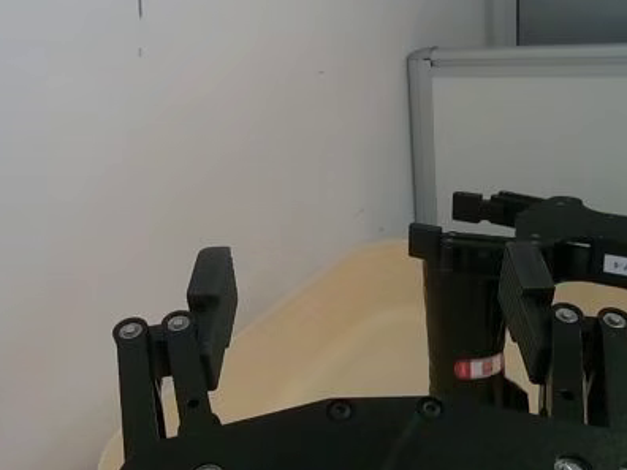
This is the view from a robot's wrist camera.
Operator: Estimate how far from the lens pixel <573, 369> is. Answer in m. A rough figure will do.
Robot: 0.14 m.
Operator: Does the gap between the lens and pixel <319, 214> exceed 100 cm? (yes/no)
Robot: No.
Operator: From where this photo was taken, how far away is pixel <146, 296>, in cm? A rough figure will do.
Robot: 47 cm.
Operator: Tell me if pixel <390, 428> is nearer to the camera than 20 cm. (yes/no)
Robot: Yes.
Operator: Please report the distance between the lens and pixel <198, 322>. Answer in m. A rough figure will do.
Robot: 0.16 m.
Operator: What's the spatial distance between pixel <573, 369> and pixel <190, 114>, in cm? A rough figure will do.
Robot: 37 cm.
